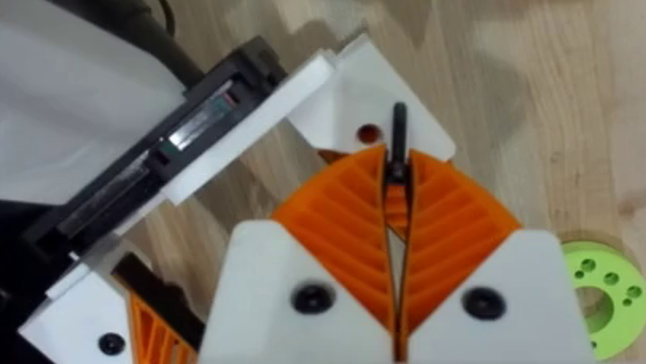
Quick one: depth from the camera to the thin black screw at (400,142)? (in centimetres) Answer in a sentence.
The thin black screw at (400,142) sits 19.6 centimetres from the camera.
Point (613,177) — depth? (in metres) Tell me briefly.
Point (613,177) sits 0.378 metres from the camera.
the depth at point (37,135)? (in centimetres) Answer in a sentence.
From the viewpoint of this photo, point (37,135) is 16.4 centimetres away.
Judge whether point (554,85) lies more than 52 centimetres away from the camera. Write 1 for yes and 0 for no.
0
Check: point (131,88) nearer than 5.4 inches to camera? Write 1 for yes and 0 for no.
0
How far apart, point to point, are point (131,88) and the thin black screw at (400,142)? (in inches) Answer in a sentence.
Measured point to point, point (131,88) and the thin black screw at (400,142) are 3.4 inches apart.
